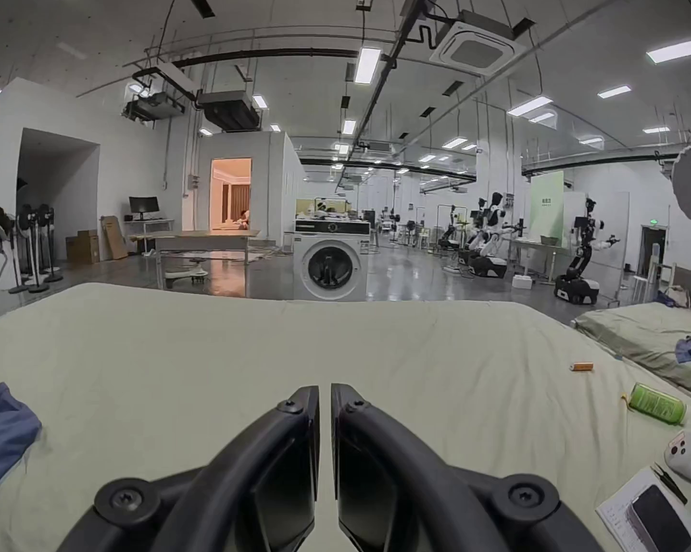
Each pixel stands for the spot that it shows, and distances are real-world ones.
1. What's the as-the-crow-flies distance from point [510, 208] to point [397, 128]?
About 4.91 m
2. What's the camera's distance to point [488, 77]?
About 5.39 m
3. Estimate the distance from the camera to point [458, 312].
About 0.89 m
